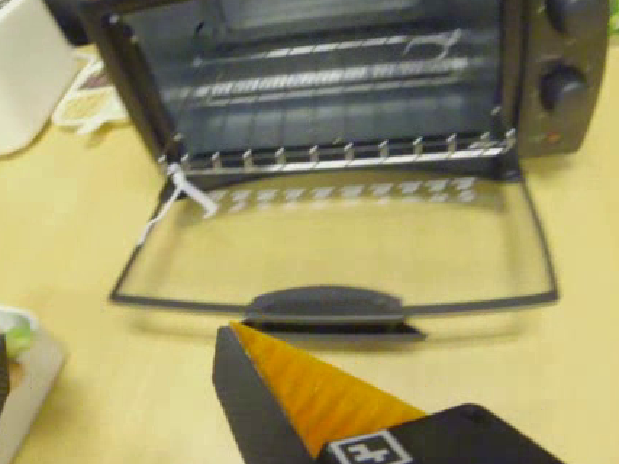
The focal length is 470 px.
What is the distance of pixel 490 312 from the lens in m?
0.281

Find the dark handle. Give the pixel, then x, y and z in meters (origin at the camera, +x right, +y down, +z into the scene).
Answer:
[326, 303], at (0.013, 0.051, 0.299)

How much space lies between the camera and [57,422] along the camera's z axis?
0.816 feet

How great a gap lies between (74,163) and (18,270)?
165 mm

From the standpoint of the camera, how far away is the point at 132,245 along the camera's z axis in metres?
0.366

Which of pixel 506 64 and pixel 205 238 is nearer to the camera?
pixel 506 64

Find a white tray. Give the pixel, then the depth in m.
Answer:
[28, 376], 0.242 m

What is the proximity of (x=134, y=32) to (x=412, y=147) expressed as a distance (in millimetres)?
223

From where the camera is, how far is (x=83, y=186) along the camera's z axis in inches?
16.77

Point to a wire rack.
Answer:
(332, 87)

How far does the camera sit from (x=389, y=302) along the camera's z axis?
29.8 centimetres

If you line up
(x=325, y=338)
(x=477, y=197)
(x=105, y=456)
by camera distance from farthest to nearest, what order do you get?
1. (x=477, y=197)
2. (x=325, y=338)
3. (x=105, y=456)

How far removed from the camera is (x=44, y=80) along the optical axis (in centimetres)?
48.4

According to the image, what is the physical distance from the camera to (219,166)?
1.223 ft

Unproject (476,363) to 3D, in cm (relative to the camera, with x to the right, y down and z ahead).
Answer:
(11.1, 9.3, 27.4)

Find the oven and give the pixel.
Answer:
(355, 35)

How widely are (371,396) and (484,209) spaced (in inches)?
10.61

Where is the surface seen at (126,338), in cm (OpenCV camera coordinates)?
(-11.7, 8.6, 30.0)

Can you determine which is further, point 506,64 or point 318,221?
point 318,221

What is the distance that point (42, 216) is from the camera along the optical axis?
1.314ft

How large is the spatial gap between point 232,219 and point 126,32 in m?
0.181
